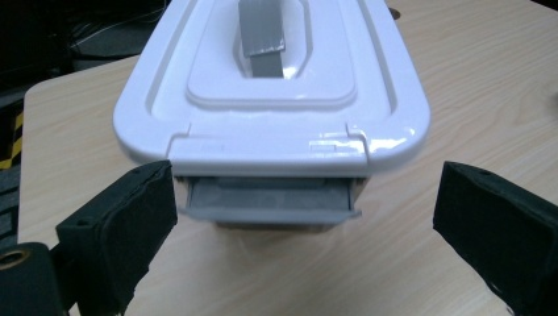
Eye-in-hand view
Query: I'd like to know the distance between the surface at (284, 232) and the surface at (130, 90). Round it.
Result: 6 inches
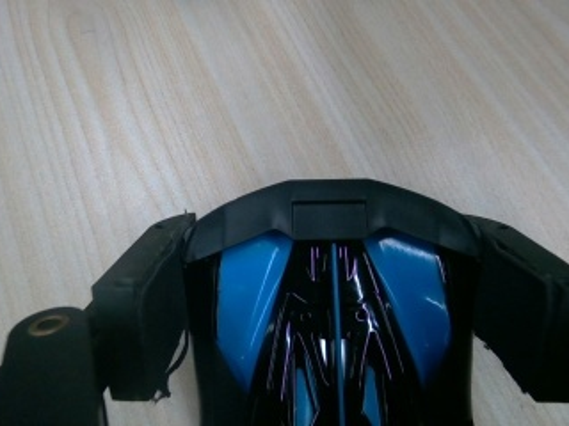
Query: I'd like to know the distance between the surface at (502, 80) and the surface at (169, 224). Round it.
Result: 5 inches
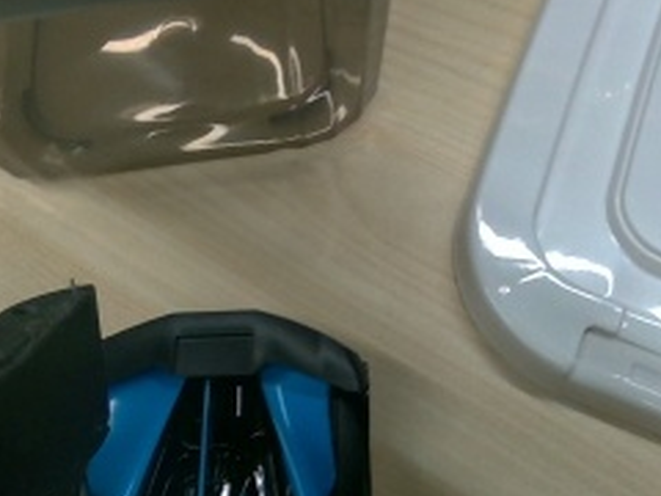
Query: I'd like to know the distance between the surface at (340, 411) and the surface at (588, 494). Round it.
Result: 3 inches
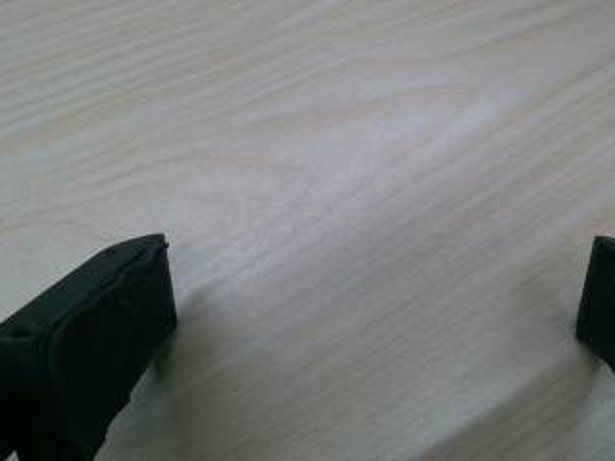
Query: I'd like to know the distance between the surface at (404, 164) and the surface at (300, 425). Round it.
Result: 3 inches
